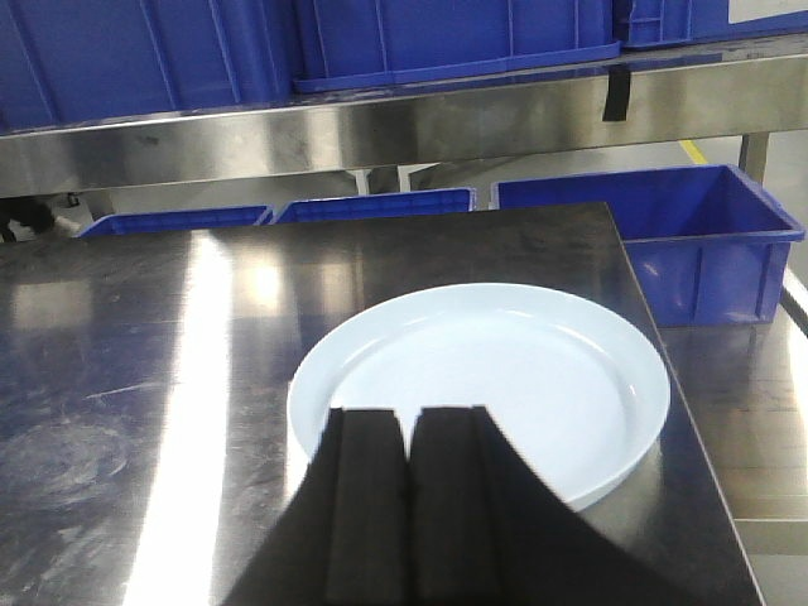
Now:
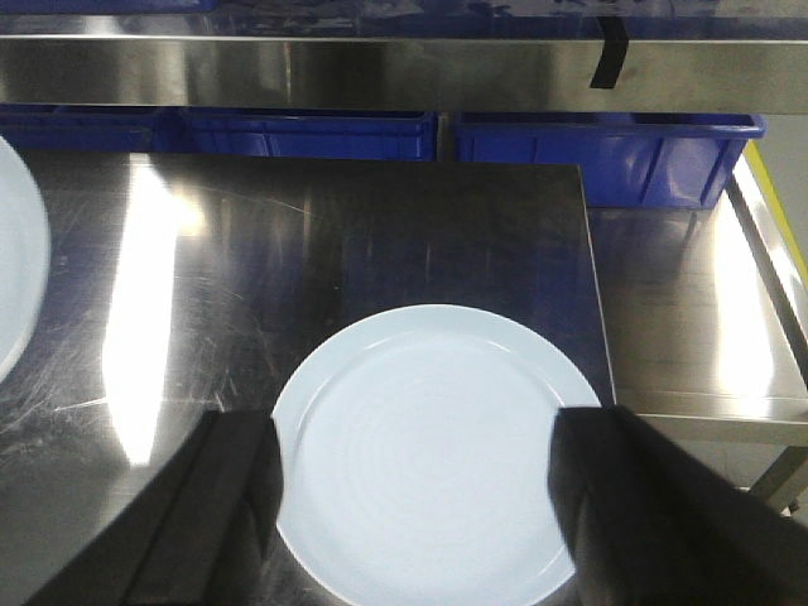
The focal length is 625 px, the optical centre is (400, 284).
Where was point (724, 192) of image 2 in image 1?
[780, 307]
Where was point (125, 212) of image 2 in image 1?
[179, 264]
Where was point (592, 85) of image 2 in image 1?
[605, 118]
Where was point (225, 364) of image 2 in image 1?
[260, 354]
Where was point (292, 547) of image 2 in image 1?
hidden
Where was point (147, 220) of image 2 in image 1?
[198, 267]
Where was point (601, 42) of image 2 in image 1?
[606, 77]
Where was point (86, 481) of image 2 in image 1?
[112, 445]
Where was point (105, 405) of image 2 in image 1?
[140, 390]
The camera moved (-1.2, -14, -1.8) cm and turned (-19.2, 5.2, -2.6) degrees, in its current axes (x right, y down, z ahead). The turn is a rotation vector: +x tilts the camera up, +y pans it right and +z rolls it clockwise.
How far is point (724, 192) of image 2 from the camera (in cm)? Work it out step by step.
Same point in image 1: (780, 307)
Lens distortion: small
With the camera's turn undone = (780, 307) rotated by (19.2, -5.2, 2.6) degrees = (722, 112)
Shift in y = 112 − 192 = -80 px
Pixels from centre = 112 − 284 = -172 px
Depth = (focal length × move down − pixels from centre × move ahead) / shift = (625 × (-14) − (-172) × (-1.8)) / (-80) = (-8750 − 309.6) / (-80) = -9059.6 / (-80) = 113.2 cm
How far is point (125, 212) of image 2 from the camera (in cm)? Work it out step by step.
Same point in image 1: (179, 264)
Lens distortion: small
With the camera's turn undone = (179, 264) rotated by (19.2, -5.2, 2.6) degrees = (99, 25)
Shift in y = 25 − 212 = -187 px
Pixels from centre = 25 − 284 = -259 px
Depth = (focal length × move down − pixels from centre × move ahead) / shift = (625 × (-14) − (-259) × (-1.8)) / (-187) = (-8750 − 466.2) / (-187) = -9216.2 / (-187) = 49.3 cm
